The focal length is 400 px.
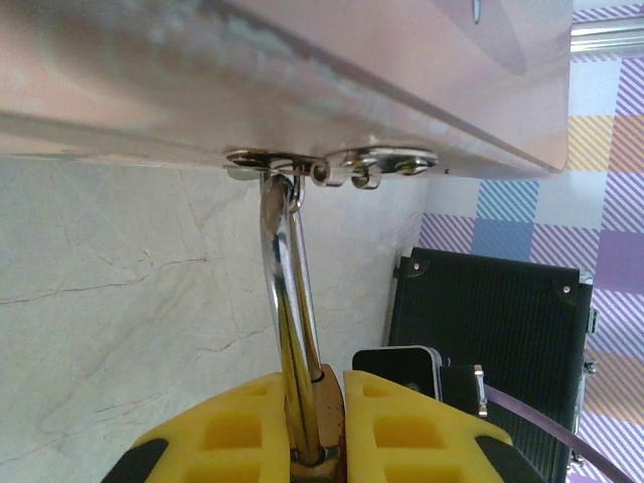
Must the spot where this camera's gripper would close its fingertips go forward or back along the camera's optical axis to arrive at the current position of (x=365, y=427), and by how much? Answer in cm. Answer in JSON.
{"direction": "back", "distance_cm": 2.8}

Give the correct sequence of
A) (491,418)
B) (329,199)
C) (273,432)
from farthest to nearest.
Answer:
1. (491,418)
2. (329,199)
3. (273,432)

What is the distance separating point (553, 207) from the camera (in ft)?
2.01

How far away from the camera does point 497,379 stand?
0.43 m

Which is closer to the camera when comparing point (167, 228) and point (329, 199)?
point (167, 228)

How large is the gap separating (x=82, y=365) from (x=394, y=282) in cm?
41.5

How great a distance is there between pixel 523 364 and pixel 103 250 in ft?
1.41

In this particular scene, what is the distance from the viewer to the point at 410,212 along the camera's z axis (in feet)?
1.80

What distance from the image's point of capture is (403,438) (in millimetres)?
71

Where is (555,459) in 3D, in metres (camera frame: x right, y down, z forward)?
(0.247, 0.223, 0.402)

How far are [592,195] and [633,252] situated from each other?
0.10 metres

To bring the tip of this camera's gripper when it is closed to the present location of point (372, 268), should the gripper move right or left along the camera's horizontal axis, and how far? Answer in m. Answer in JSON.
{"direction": "right", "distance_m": 0.060}

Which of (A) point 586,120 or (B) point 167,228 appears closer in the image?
(B) point 167,228

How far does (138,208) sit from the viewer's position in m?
0.15

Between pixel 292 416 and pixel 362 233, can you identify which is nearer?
pixel 292 416

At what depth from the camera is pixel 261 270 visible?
23.3cm

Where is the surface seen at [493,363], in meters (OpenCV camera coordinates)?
(0.196, 0.134, 0.434)

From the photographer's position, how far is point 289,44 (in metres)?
0.04

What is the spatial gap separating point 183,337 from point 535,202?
2.006ft

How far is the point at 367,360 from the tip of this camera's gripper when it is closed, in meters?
0.12

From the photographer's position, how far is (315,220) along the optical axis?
0.29m

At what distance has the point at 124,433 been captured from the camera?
158 millimetres

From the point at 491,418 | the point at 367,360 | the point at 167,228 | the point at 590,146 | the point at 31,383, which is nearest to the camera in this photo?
the point at 31,383

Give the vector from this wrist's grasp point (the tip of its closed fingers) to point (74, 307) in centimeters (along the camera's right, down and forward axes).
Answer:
(-8.3, -1.3, 4.0)

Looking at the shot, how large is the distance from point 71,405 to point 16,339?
0.03 metres

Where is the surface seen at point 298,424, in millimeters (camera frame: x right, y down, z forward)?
(-3, 34, 75)

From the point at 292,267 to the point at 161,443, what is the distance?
3.5cm
